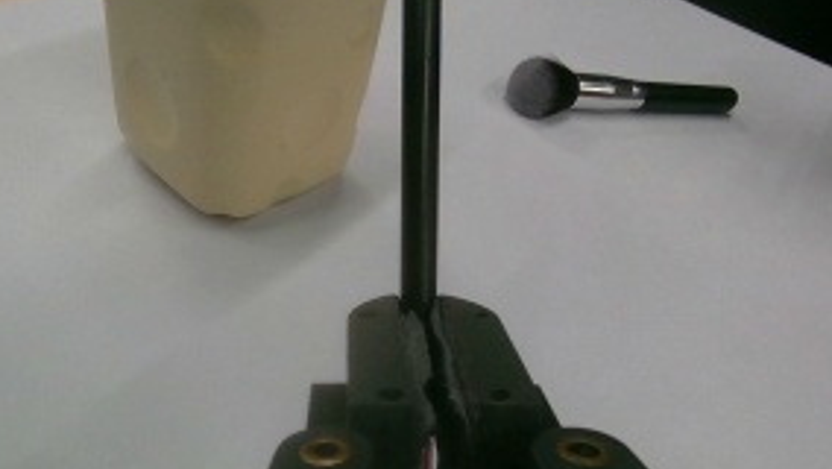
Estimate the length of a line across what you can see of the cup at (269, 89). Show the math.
Real size ≈ 9.6 cm
Opposite edges: (115, 89), (367, 89)
Apparent size = 367 - 115 = 252 px
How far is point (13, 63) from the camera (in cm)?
29.8
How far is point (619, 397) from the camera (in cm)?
24.1
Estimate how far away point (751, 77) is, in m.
0.46
